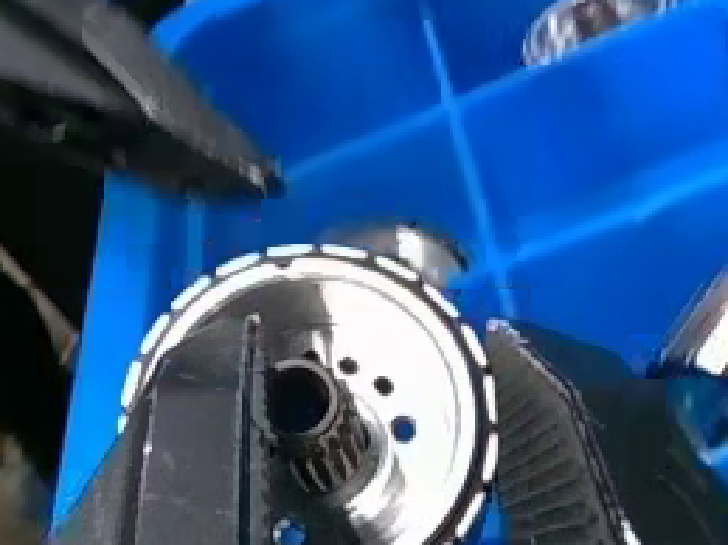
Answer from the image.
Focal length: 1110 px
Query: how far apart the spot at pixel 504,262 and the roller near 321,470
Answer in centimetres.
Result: 9.1 cm
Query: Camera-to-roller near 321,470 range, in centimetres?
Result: 10.3 cm
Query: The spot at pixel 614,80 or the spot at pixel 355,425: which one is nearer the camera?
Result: The spot at pixel 355,425
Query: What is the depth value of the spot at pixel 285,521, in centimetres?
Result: 10.5 cm
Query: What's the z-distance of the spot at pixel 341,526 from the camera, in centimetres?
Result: 10.3 cm
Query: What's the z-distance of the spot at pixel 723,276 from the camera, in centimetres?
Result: 17.2 cm
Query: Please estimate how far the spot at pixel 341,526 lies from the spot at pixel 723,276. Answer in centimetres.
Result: 9.2 cm
